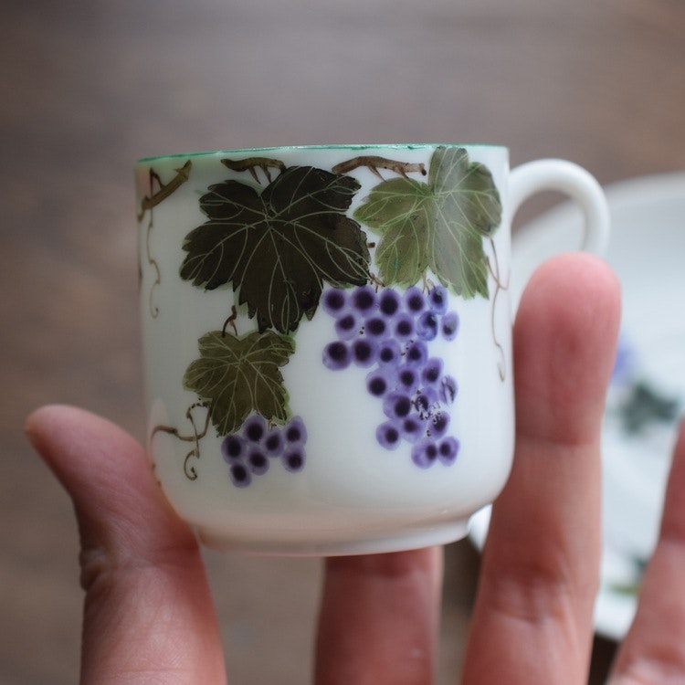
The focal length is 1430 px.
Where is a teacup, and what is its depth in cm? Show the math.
Pixel: (333, 338)
Edges: (231, 546), (432, 144)
Apparent size = √((432 − 231)² + (546 − 144)²) = 449 px
Physical size ≈ 7.2 cm
Depth = focal length × physical size / apparent size = 1430 × 7.2 / 449 = 22.9 cm
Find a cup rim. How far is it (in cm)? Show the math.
Pixel: (320, 148)
Edges: (136, 162), (503, 145)
Apparent size = √((503 − 136)² + (162 − 145)²) = 367 px
Physical size ≈ 5.8 cm
Depth = focal length × physical size / apparent size = 1430 × 5.8 / 367 = 22.6 cm
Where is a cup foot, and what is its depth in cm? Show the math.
Pixel: (337, 542)
Edges: (202, 542), (467, 533)
Apparent size = √((467 − 202)² + (542 − 533)²) = 265 px
Physical size ≈ 4.5 cm
Depth = focal length × physical size / apparent size = 1430 × 4.5 / 265 = 24.3 cm
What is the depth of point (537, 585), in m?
0.28
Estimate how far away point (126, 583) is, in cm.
25.2
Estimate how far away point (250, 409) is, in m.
0.23
